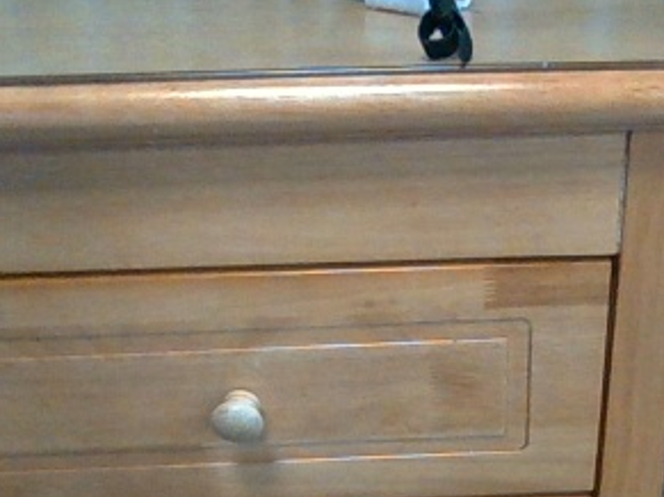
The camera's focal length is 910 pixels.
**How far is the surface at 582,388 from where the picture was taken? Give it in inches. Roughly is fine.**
18 in

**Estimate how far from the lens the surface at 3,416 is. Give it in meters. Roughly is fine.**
0.50 m

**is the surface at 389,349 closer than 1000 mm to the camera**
yes

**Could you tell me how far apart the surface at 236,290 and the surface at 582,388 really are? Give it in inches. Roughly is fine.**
7 in

